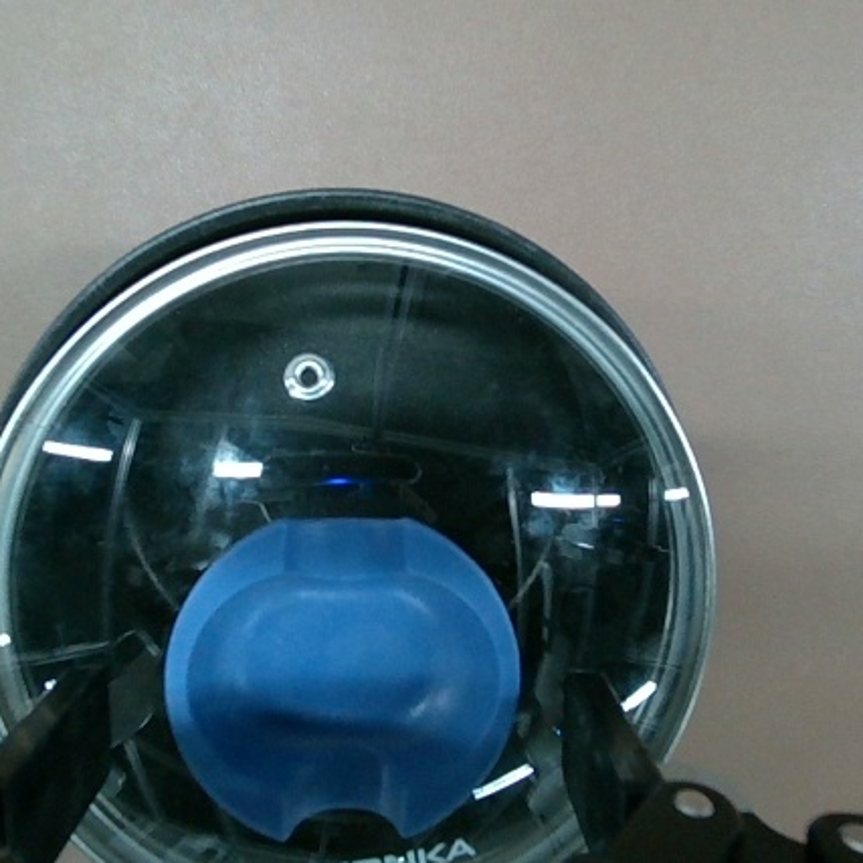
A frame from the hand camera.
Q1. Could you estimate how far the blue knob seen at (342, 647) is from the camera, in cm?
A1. About 13.4 cm

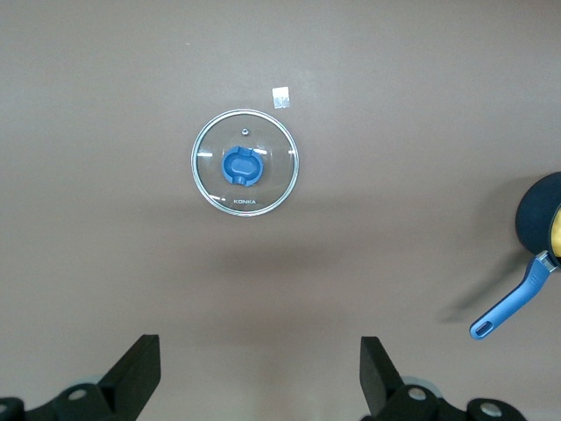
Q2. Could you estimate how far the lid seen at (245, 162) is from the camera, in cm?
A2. About 51.9 cm

